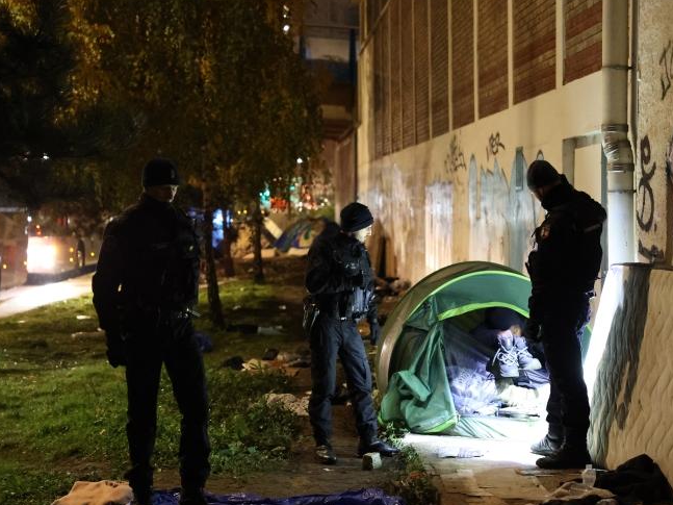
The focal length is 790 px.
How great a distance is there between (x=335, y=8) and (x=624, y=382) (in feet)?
81.1

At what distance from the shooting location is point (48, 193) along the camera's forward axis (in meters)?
9.21

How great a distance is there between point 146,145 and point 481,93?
5112 millimetres

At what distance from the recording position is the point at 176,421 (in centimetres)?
706

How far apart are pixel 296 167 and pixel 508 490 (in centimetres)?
896

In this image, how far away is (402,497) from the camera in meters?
4.97

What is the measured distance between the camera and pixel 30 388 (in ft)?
29.4

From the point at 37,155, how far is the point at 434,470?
17.8 feet

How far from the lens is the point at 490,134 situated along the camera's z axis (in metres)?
10.1

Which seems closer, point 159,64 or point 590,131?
point 590,131

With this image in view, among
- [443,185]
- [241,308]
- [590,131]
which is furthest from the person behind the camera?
[241,308]

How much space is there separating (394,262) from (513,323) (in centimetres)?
1169

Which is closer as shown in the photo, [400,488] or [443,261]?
[400,488]

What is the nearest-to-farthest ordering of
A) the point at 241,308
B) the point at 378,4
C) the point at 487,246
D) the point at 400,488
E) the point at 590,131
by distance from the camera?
the point at 400,488, the point at 590,131, the point at 487,246, the point at 241,308, the point at 378,4

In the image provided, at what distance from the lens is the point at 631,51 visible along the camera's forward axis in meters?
5.88

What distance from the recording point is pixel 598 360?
224 inches

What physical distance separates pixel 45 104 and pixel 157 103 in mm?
3869

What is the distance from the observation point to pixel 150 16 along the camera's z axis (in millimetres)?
11554

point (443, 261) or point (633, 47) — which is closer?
point (633, 47)

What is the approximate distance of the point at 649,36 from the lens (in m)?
5.55

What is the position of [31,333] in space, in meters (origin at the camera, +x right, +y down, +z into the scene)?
(-4.94, 1.32, 12.93)

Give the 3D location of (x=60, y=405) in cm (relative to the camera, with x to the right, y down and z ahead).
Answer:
(-273, 152, 791)

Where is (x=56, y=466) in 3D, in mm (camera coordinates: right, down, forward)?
(-2167, 1661, 6178)
